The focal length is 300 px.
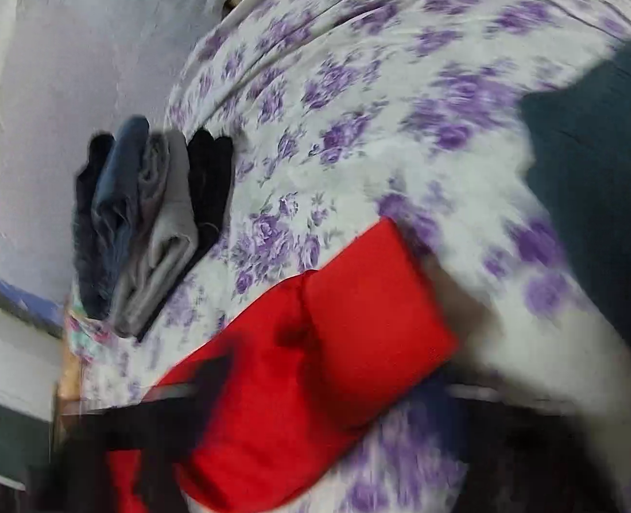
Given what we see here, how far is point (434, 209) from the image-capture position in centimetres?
12.7

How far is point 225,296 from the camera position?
0.749 ft

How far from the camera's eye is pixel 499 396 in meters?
0.08

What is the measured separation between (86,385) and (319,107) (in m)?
0.91

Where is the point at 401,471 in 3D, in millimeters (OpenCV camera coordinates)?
(33, 83, 90)

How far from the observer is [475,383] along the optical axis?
87 millimetres

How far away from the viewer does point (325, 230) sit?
0.17m

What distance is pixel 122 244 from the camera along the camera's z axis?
0.849 feet

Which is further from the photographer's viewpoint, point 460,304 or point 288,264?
point 288,264

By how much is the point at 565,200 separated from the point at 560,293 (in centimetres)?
3.3

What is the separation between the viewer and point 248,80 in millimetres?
374

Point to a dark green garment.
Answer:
(620, 200)

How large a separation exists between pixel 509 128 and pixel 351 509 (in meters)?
0.19

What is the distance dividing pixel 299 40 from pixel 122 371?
1.810ft

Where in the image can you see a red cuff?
(367, 329)

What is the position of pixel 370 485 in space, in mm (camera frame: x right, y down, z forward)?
(22, 94, 95)

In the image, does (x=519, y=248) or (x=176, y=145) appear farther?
(x=176, y=145)

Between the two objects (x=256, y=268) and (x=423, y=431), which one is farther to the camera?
(x=256, y=268)

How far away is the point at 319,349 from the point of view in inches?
4.81
